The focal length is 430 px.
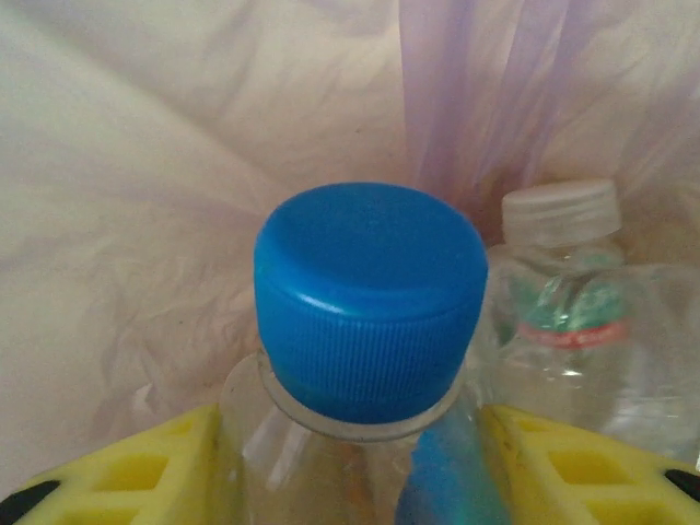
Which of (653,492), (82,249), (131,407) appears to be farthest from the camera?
(131,407)

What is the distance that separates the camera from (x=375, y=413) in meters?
0.07

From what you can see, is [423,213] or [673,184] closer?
[423,213]

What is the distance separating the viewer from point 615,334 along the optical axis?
0.431 ft

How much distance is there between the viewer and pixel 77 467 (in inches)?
2.68

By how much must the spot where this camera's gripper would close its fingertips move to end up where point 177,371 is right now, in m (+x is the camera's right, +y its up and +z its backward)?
(-0.059, 0.001, -0.046)

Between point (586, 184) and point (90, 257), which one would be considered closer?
point (90, 257)

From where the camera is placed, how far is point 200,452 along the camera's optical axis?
0.240 feet

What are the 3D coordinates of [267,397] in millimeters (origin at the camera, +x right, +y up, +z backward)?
(-15, -24, -74)

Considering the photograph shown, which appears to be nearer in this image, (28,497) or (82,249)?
(28,497)

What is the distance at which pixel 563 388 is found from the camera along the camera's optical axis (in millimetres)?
135

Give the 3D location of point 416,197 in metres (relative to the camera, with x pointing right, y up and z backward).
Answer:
(0.011, 0.012, -0.077)

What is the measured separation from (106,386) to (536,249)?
14.3 centimetres

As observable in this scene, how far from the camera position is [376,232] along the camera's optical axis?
0.223 ft

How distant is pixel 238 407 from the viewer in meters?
0.08

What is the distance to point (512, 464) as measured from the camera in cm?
7.5

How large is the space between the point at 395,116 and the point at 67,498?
10.1 centimetres

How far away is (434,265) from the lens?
0.06 meters

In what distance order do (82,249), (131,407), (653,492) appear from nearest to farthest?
(653,492) < (82,249) < (131,407)

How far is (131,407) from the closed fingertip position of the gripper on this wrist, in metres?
0.08

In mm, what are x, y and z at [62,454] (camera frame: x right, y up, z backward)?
(-74, -49, -108)

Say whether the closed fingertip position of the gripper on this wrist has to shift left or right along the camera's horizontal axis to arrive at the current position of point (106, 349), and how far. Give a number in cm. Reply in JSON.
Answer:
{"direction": "left", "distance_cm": 6.8}

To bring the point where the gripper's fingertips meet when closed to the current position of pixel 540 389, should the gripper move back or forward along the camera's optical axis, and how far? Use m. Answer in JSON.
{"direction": "forward", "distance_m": 0.045}

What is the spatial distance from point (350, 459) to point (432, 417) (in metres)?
0.02

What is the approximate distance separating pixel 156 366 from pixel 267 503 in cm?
7.9

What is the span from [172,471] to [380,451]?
3.3cm

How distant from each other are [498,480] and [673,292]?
0.10 metres
